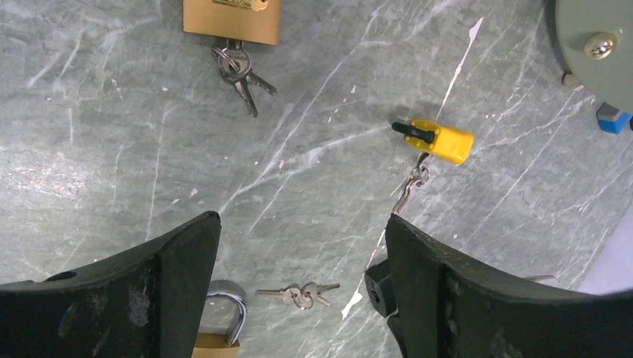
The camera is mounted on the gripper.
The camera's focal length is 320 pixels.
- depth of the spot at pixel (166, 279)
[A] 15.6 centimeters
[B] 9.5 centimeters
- B
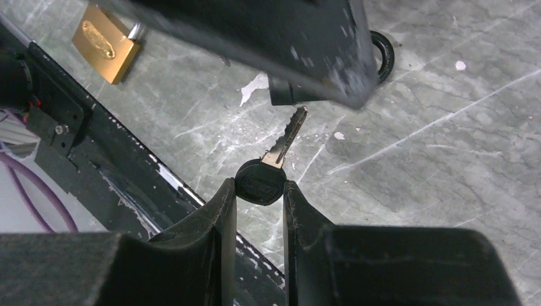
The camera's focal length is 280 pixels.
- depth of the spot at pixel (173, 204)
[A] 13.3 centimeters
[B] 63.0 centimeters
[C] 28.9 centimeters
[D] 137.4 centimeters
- C
